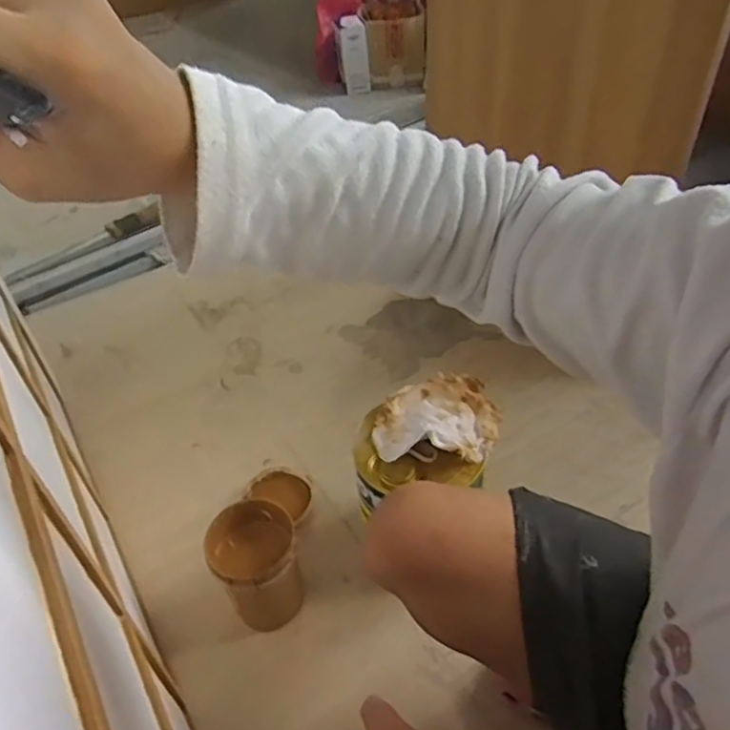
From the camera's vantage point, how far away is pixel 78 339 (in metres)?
1.28

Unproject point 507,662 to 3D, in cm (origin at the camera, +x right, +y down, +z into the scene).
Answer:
(12.1, 25.3, 51.8)

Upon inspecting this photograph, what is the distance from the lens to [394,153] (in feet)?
1.05

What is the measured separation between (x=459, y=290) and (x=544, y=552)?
0.863ft

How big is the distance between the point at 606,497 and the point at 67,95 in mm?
898

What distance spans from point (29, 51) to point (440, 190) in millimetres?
201

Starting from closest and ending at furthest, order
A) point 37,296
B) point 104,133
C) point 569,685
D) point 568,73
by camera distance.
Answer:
1. point 104,133
2. point 569,685
3. point 568,73
4. point 37,296

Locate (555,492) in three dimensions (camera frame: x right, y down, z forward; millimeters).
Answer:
(303, 203, 965)

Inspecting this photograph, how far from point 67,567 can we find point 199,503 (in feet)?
1.63

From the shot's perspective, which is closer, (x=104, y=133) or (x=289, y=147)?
(x=104, y=133)

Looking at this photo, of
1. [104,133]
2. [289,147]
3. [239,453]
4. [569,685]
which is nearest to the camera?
[104,133]

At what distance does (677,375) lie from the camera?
251 millimetres

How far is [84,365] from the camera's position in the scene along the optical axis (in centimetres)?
122.3

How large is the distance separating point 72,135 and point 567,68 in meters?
1.12

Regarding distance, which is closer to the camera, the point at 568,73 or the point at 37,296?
the point at 568,73

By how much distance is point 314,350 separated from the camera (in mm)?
1201

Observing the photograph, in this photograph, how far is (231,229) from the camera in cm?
28.0

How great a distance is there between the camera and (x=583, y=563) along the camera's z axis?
0.52 metres

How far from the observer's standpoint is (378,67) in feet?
7.34

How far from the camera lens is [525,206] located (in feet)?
1.11

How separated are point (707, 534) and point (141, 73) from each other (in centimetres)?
30.5

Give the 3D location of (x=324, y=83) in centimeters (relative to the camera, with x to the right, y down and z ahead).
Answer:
(-16.3, -114.8, 248.0)

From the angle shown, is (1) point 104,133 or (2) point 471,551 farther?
(2) point 471,551
